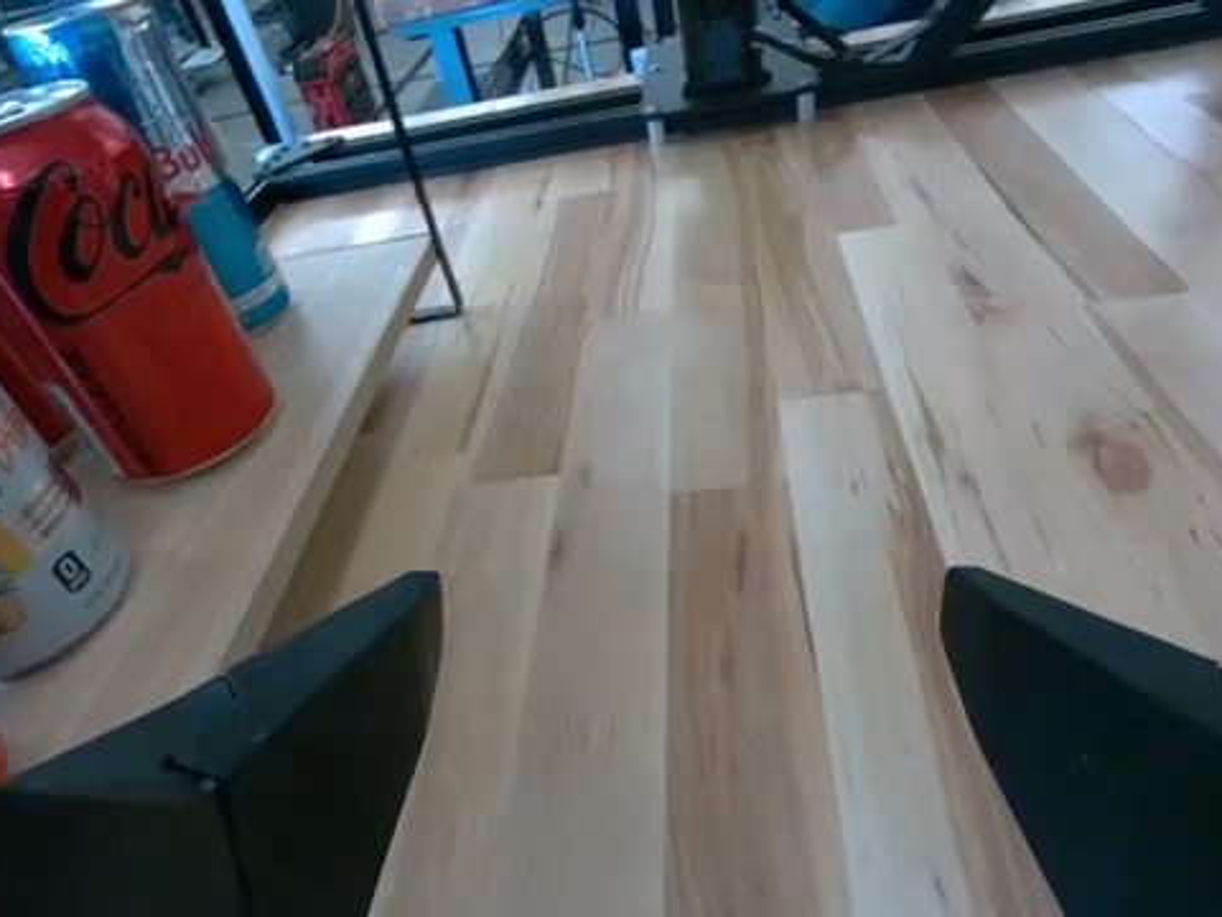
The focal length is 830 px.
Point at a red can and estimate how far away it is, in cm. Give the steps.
Pixel: (34, 177)
Edges: (11, 332), (178, 215)
Size in the image = sqrt((178 - 11)^2 + (332 - 215)^2) = 204 px
Real size ≈ 6.1 cm
Distance = focal length * real size / size in the image = 830 * 6.1 / 204 = 24.8 cm
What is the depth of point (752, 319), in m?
0.392
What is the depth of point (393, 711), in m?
0.088
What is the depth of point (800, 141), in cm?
55.7
